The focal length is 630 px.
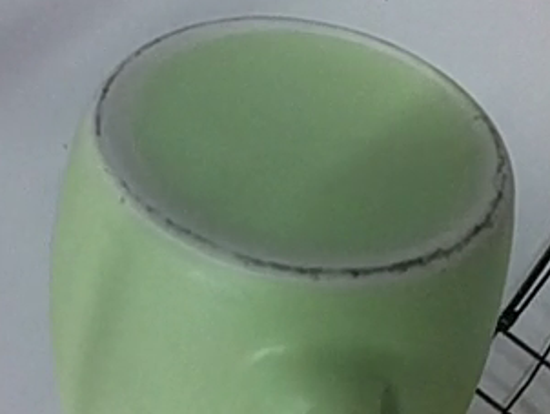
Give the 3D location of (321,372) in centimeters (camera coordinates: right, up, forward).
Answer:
(0.5, -1.8, 6.5)

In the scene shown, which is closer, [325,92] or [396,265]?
[396,265]

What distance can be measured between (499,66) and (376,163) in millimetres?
404

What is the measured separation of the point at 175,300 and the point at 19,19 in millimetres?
533

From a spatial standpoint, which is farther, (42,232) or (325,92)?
(42,232)

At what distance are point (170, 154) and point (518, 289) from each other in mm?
332

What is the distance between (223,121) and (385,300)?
0.113ft

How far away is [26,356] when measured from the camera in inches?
14.87

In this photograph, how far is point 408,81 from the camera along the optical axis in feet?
0.306

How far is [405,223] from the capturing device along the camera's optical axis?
73 millimetres

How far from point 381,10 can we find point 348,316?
0.450 meters

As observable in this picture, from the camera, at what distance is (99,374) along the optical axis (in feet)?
0.271

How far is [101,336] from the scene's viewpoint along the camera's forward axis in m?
0.078

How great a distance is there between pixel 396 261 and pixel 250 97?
35 millimetres

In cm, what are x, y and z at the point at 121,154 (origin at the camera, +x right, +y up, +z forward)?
(-1.8, 0.6, 7.3)

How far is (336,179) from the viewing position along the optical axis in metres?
0.081

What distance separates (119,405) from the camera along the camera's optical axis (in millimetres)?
82

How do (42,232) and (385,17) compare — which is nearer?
(42,232)

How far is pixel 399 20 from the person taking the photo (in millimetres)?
469

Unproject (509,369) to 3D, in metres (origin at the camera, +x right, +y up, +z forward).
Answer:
(0.134, -0.092, 0.332)

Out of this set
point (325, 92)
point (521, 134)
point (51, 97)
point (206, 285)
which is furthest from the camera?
point (51, 97)

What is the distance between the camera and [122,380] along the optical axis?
0.078 meters

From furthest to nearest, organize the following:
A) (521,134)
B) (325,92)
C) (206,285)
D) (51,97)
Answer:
(51,97), (521,134), (325,92), (206,285)
